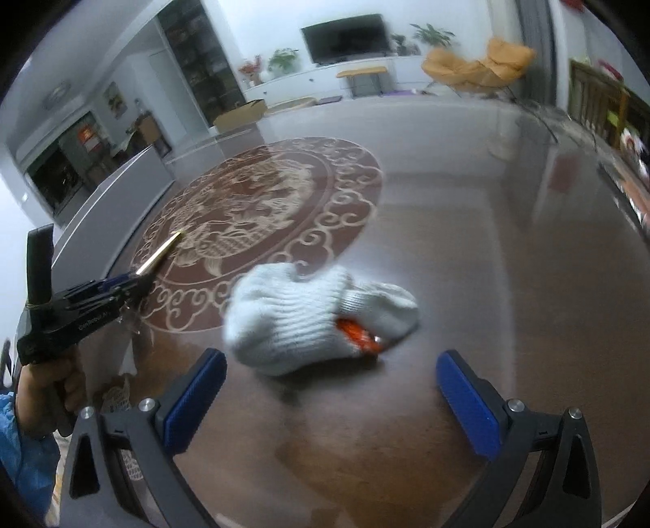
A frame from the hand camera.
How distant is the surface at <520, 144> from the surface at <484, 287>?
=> about 0.253 meters
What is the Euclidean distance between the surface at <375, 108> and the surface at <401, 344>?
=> about 0.423 meters
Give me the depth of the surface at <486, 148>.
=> about 0.226 meters
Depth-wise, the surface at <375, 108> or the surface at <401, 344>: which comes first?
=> the surface at <401, 344>
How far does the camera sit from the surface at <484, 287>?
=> about 0.137 meters
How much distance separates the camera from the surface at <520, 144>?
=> about 0.220 meters
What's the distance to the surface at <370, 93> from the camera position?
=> about 2.089 meters
